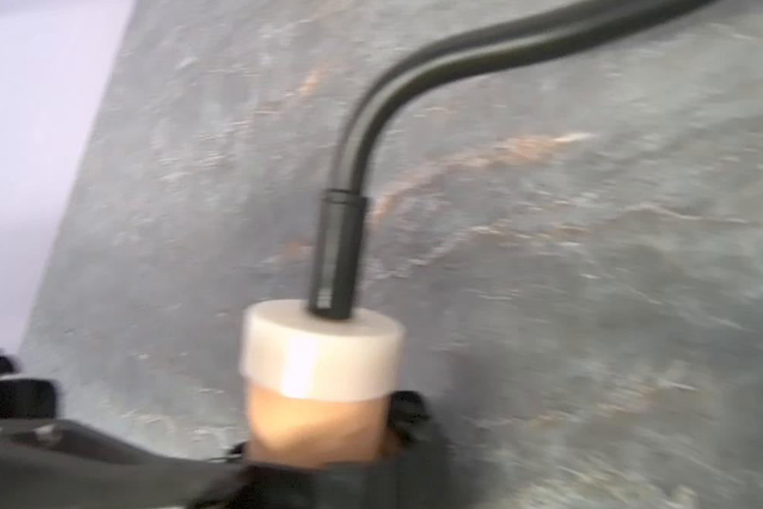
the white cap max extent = 1.8 inches
